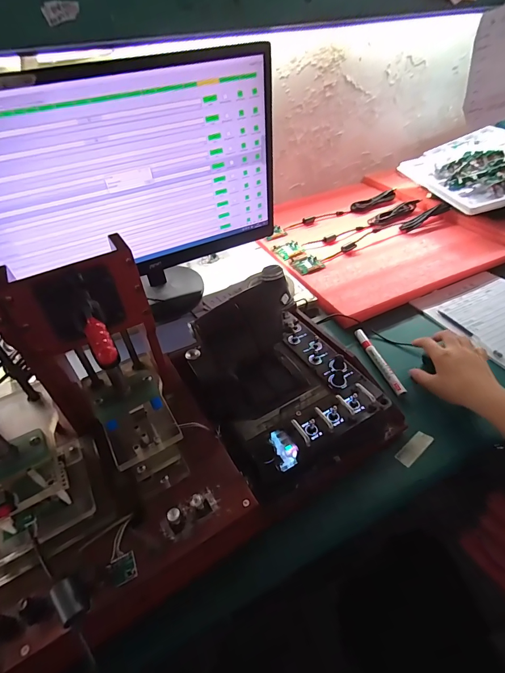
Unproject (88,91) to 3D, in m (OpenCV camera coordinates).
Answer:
(-0.212, -0.316, 0.443)

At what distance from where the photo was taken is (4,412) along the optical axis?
0.354m

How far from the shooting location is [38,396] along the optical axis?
36.5 centimetres

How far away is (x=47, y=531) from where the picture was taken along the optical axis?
0.305 m

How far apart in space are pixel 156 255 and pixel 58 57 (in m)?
0.377

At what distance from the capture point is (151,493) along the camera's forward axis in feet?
1.114

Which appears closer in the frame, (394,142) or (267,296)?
(267,296)

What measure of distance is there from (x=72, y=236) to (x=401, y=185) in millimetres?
836

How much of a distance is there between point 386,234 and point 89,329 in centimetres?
71.2

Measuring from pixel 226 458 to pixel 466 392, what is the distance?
1.027 ft

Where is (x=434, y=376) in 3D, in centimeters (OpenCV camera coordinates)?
(24.8, 5.5, 46.9)

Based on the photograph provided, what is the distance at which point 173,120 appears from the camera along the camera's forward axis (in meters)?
0.507

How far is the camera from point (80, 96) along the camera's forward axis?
0.442 metres

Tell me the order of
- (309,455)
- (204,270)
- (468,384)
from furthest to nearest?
(204,270), (468,384), (309,455)

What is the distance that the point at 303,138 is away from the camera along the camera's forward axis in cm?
87.6

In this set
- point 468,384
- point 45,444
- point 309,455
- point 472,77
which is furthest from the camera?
point 472,77

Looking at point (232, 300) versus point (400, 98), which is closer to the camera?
point (232, 300)

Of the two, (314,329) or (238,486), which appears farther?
(314,329)

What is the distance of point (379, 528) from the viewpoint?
0.643 metres

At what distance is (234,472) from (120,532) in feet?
0.385

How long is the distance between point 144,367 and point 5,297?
175 millimetres

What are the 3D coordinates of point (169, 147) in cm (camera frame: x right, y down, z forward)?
(-12.7, -29.1, 52.8)

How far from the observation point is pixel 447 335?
503 millimetres
